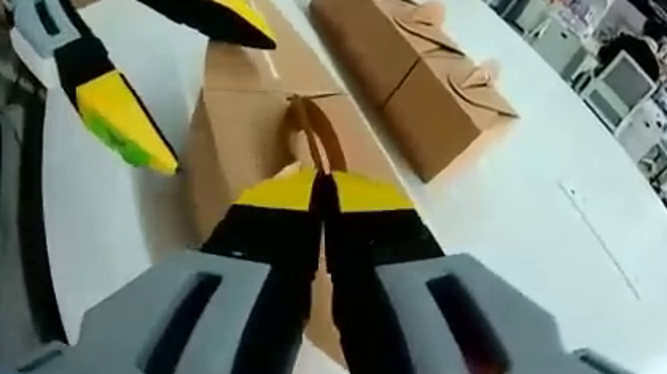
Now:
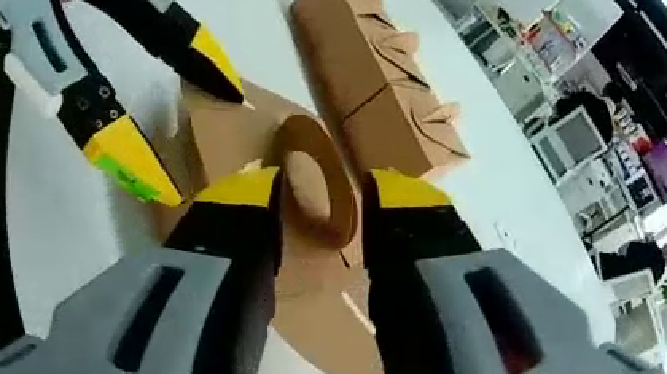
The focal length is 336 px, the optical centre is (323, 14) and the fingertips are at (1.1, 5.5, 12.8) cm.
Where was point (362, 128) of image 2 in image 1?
[403, 107]
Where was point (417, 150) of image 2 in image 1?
[463, 117]
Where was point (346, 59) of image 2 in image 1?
[373, 43]
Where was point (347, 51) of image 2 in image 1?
[373, 34]
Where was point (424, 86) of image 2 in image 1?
[458, 54]
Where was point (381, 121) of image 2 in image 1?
[421, 97]
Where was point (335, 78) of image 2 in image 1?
[366, 64]
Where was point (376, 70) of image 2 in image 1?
[405, 46]
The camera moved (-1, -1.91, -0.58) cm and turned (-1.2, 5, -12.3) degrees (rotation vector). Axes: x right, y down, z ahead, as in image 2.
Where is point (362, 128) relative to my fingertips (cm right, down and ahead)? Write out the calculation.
In image 1: (403, 107)
Lens distortion: small
With the camera's turn undone = (403, 107) rotated by (1.2, -5, 12.3) degrees = (352, 110)
Parallax in y = 110 - 128 = -18 px
Pixels from centre = 110 - 14 = 96 px
Depth = (focal length * move down - pixels from centre * move ahead) / parallax = (336 * (-1.91) - 96 * (-0.58)) / (-18) = (-641.76 - (-55.68)) / (-18) = -586.08 / (-18) = 32.6 cm
Right of the camera: about 3.9 cm
Down from the camera: about 11.6 cm
Offset = (right, down, depth) - fingertips = (3.9, 11.6, 32.6) - (1.1, 5.5, 12.8) = (2.8, 6.1, 19.8) cm
If I closed now, would that point be between the fingertips? no
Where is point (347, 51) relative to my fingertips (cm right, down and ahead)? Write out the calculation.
In image 1: (373, 34)
Lens distortion: small
With the camera's turn undone = (373, 34) rotated by (1.2, -5, 12.3) degrees = (339, 34)
Parallax in y = 34 - 51 = -17 px
Pixels from centre = 34 - 14 = 20 px
Depth = (focal length * move down - pixels from centre * move ahead) / parallax = (336 * (-1.91) - 20 * (-0.58)) / (-17) = (-641.76 - (-11.6)) / (-17) = -630.16 / (-17) = 37.1 cm
Right of the camera = (x - centre x) * depth / focal length = (347 - 323) * 37.1 / 336 = 2.7 cm
Down from the camera = (y - centre y) * depth / focal length = (51 - 14) * 37.1 / 336 = 4.1 cm
Offset = (right, down, depth) - fingertips = (2.7, 4.1, 37.1) - (1.1, 5.5, 12.8) = (1.6, -1.4, 24.3) cm
If I closed now, would that point be between the fingertips? no
